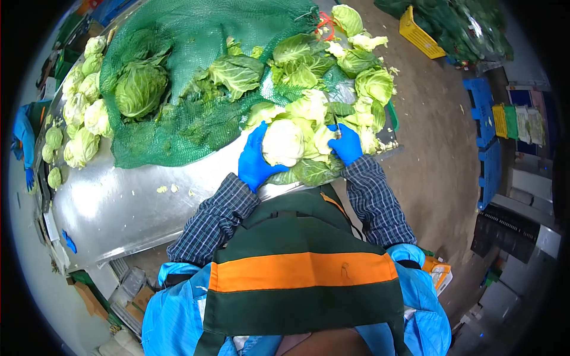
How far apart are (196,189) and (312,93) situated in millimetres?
443

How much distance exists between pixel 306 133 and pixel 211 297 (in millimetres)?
409

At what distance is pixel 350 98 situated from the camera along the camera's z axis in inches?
19.95

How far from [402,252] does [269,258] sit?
238 mm

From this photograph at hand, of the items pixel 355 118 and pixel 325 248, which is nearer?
pixel 325 248

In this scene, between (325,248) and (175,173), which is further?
(175,173)

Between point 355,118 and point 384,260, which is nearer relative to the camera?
point 384,260

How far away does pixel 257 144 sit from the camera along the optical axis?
0.394 metres

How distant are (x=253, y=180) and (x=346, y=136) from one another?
249 millimetres

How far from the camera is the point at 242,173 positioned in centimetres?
41.1

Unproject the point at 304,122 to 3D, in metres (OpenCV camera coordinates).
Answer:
(0.042, -0.160, 0.462)

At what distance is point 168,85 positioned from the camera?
0.415 meters

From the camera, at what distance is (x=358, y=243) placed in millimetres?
233

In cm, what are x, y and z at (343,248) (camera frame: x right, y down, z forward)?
(7.0, 8.5, 21.9)

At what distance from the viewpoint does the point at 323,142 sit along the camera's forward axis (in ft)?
1.520

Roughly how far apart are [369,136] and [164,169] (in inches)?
24.62

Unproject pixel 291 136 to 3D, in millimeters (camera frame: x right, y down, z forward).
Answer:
(6, -103, 400)

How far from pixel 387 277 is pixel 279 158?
339 mm

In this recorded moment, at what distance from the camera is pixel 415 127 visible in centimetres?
136.7

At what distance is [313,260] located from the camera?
19.7cm

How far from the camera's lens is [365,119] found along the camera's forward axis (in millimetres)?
486
